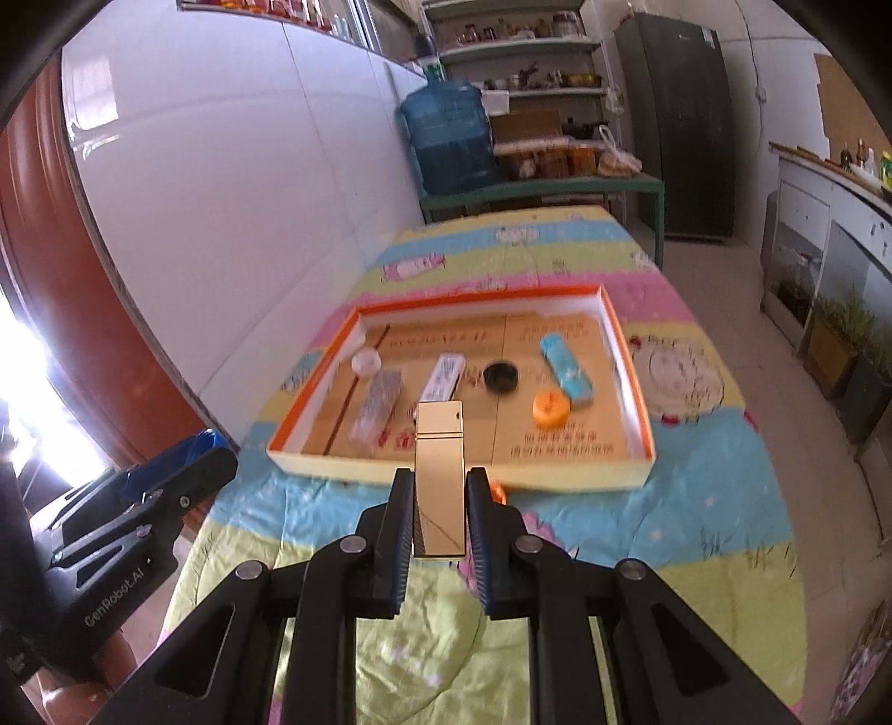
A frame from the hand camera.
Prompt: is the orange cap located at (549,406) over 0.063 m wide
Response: no

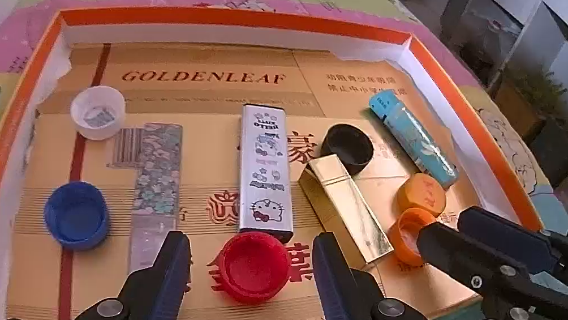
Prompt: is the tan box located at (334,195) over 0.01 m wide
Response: yes

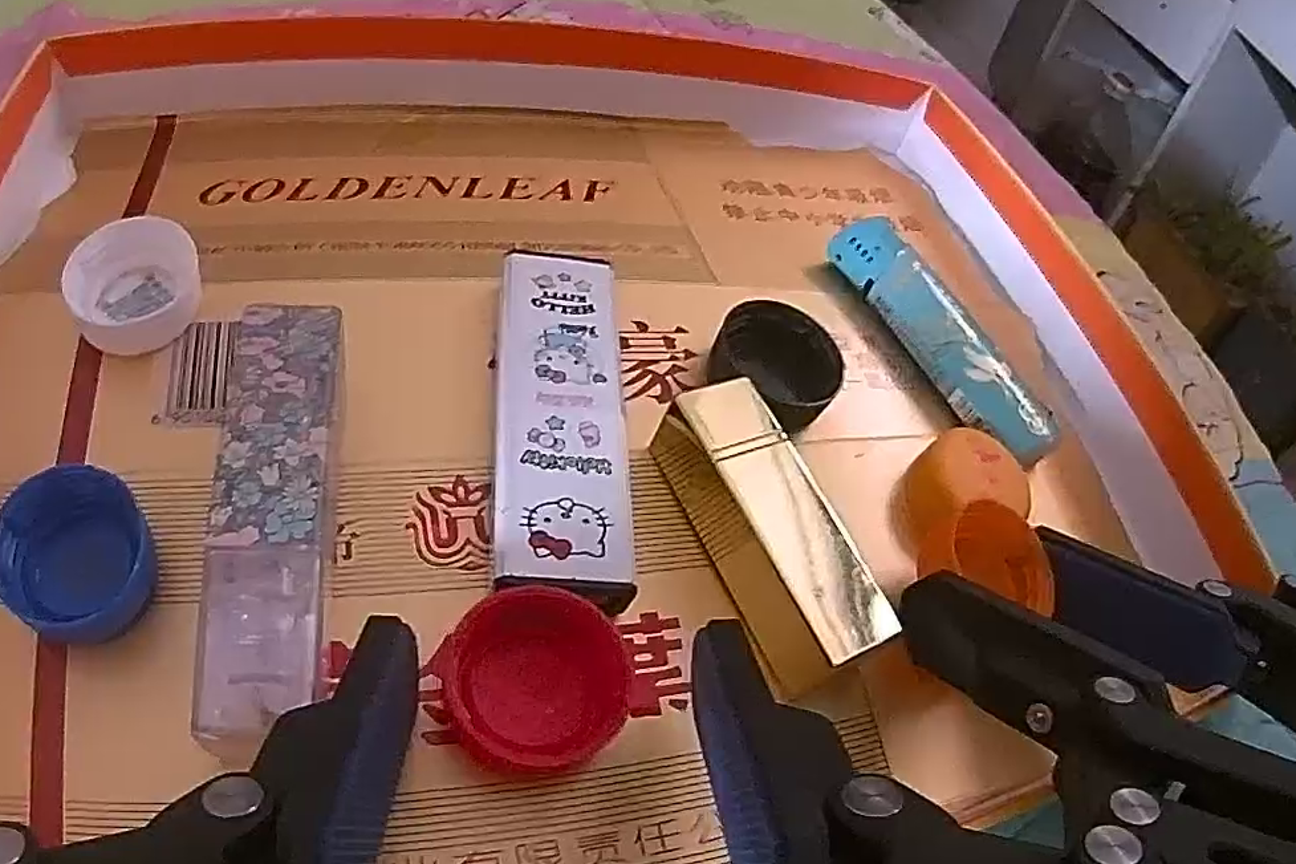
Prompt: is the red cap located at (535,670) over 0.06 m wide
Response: no

